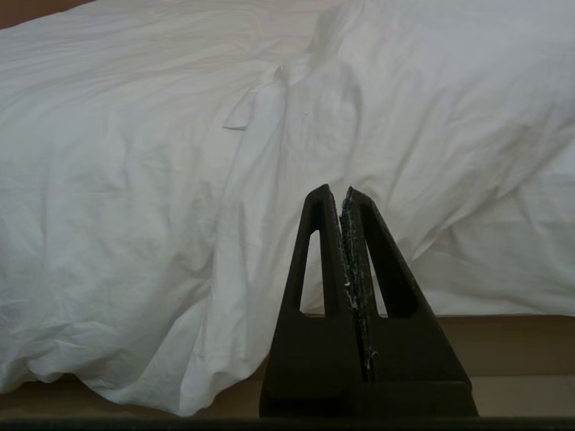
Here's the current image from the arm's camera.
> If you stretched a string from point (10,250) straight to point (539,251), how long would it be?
Roughly 66.8 centimetres.
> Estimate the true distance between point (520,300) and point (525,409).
I get 35.7 centimetres.
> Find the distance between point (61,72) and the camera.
Somewhere near 65.8 centimetres.
